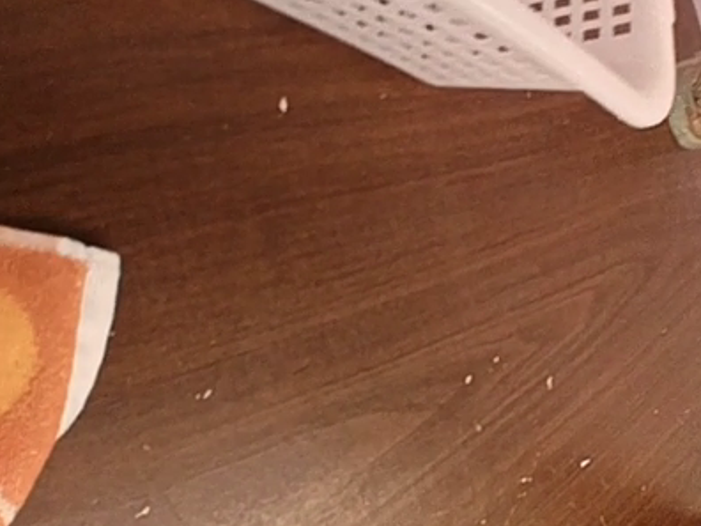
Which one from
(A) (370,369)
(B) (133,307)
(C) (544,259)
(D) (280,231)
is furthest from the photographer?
(C) (544,259)

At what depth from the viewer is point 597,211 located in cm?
35.3

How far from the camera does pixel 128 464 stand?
0.183 m

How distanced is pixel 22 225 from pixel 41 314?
31mm

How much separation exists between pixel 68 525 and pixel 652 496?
1.317ft

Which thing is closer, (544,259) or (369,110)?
(369,110)

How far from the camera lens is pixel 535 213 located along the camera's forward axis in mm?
314

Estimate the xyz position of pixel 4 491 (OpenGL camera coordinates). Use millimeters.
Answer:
(-98, -64, -141)

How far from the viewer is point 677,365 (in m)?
0.415

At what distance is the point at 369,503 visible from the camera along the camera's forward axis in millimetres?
239

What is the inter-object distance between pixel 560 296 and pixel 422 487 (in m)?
0.137

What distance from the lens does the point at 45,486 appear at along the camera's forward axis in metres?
0.167

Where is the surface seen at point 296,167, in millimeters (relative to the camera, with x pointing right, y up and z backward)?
(-21, 37, -229)

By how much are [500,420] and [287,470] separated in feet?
0.402

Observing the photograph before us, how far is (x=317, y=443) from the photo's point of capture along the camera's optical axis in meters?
0.227

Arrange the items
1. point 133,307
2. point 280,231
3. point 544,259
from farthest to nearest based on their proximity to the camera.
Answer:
point 544,259
point 280,231
point 133,307

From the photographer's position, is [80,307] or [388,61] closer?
[80,307]

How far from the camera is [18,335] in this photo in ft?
0.509

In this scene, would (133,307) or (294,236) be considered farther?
(294,236)

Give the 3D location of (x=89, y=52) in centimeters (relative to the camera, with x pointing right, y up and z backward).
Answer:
(-9.0, 7.2, -18.3)

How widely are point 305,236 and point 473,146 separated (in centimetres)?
10.9

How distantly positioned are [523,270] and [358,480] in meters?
0.141

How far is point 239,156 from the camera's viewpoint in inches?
8.48
